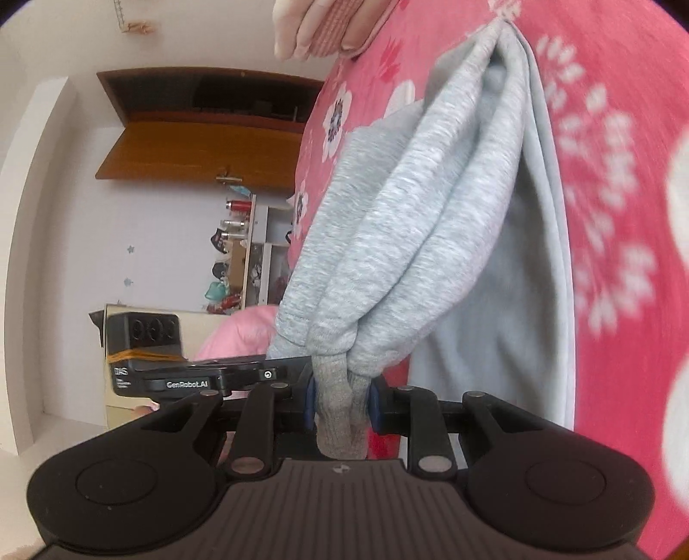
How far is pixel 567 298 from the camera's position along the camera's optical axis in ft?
0.512

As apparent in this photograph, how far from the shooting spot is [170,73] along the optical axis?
1628 mm

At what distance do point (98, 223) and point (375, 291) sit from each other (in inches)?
112.90

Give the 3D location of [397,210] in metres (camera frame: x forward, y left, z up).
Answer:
(0.116, -0.021, 0.032)

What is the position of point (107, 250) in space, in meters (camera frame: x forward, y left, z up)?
(2.076, 1.900, 0.365)

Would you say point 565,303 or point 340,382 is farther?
point 565,303

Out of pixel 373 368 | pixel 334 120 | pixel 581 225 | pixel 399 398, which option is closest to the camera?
pixel 399 398

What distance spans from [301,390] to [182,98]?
279.6 centimetres

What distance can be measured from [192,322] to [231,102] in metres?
1.896

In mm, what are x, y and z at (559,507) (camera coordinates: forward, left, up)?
(37, -38, -37)

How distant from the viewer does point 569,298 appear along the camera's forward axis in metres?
0.155

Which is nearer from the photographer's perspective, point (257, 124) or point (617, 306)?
point (617, 306)

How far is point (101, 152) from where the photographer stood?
2053 mm

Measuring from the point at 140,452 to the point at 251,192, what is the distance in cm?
239.5

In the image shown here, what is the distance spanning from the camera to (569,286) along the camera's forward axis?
15.6 cm

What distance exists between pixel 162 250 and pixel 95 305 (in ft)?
2.424

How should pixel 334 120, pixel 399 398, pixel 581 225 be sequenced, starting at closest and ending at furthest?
1. pixel 399 398
2. pixel 581 225
3. pixel 334 120

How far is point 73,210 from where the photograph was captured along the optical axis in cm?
195.7

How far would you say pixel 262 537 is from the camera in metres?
0.037

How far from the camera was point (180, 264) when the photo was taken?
2287 mm

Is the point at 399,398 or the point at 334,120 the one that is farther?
the point at 334,120

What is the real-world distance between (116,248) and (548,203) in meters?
2.773

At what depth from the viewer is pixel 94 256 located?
2028mm
